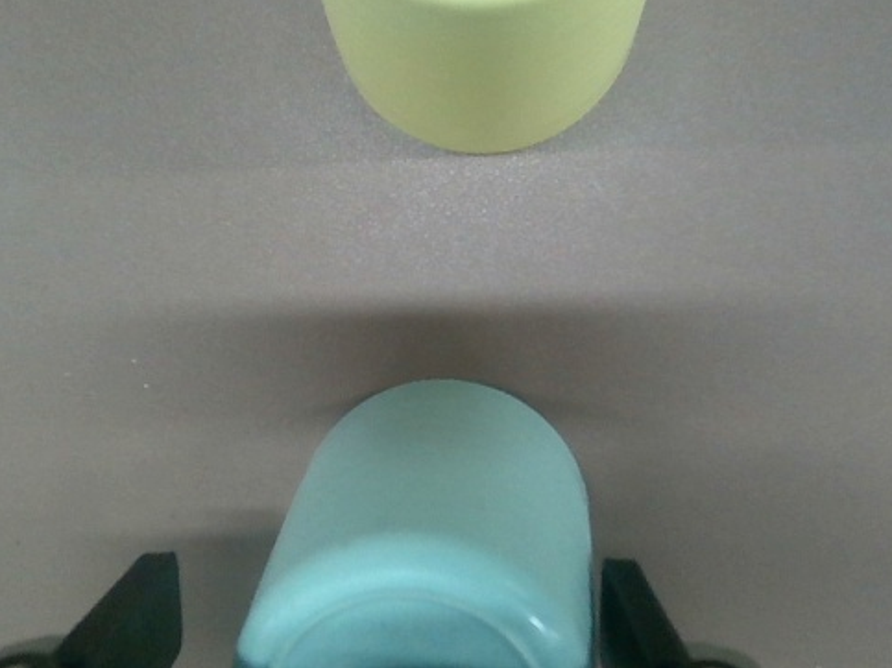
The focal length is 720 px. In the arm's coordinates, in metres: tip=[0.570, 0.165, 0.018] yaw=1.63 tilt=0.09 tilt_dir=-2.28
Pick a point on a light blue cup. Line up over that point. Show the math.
Light blue cup: pixel (416, 626)
Where the gripper would land: (397, 576)
Offset right in the image ≈ 0.010 m
Offset up in the image ≈ 0.019 m, after correcting for the viewing angle (in raw pixels, the point is below the landing spot)
Image right, in the arm's axes = (cos(yaw), sin(yaw)) = (cos(1.63), sin(1.63)) = (-0.059, 0.998)
Image up, in the arm's axes = (-sin(yaw), cos(yaw)) = (-0.998, -0.059)
Move = offset right × image right + offset up × image up = 0.010 × (-0.059, 0.998) + 0.019 × (-0.998, -0.059) = (-0.020, 0.009) m
Target = tip + move = (0.570, 0.165) + (-0.020, 0.009) = (0.550, 0.174) m
Distance to move = √((-0.020)² + 0.009²) = 0.022 m
Lined up already (within 0.02 m)? 0.022 ≥ 0.02, so no
